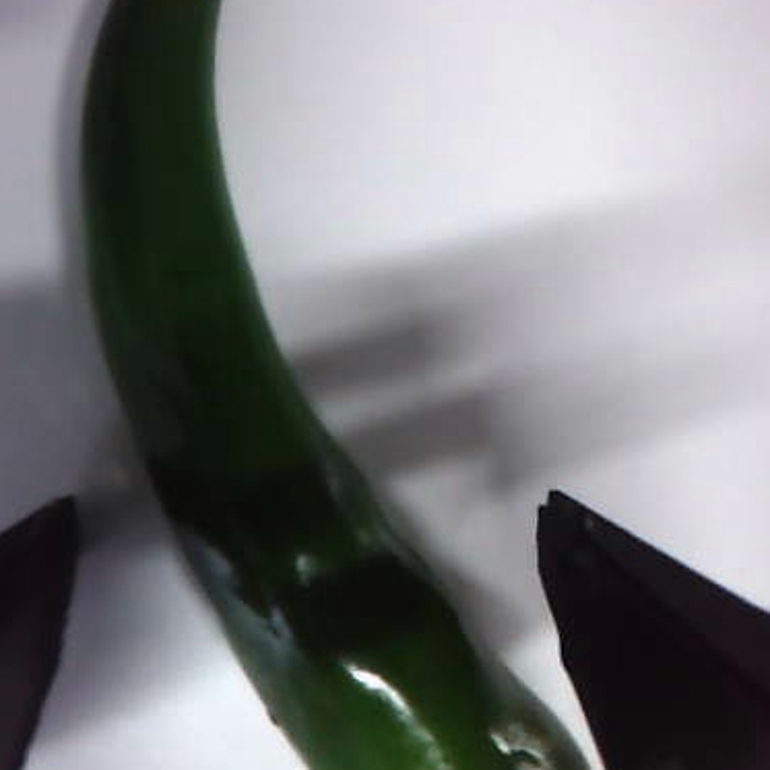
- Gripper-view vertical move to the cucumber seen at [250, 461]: Up.
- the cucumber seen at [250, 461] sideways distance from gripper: Left 0.7 cm.
